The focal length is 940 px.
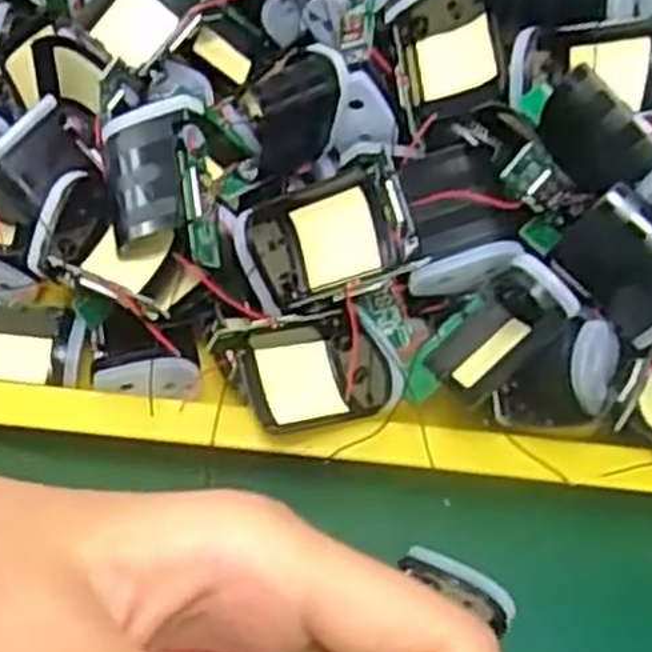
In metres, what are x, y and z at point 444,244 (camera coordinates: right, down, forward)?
(0.035, -0.024, 0.300)

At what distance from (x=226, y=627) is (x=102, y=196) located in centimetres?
18.1

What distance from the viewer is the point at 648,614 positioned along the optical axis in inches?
12.26

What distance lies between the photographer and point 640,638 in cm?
30.7

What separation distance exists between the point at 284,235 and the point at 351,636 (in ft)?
0.544

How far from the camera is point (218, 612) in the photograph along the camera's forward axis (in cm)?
16.1

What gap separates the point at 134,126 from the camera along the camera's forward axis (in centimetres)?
29.4

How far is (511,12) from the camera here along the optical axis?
1.147ft

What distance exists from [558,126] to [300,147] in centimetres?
8.3

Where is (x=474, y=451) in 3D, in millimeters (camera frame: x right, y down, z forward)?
(45, 40, 298)

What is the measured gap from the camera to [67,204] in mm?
301

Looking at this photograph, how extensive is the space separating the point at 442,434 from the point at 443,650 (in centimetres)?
14.5

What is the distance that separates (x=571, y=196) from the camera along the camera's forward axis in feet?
1.008

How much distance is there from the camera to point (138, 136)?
29.2 centimetres

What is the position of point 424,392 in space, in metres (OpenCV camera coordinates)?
(0.030, 0.022, 0.303)

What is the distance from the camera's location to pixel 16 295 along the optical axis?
1.016 feet
